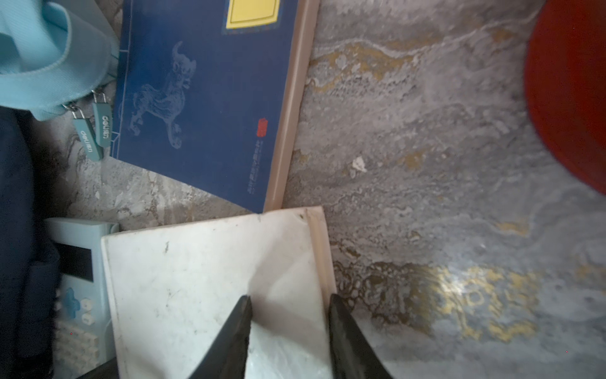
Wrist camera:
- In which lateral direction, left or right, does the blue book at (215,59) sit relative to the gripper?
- The blue book at (215,59)? left.
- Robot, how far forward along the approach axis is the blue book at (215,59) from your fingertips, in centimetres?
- Looks like 5.8 cm.
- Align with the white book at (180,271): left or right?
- Going by the photo, left.
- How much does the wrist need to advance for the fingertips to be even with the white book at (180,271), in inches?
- It's 0.8 in.
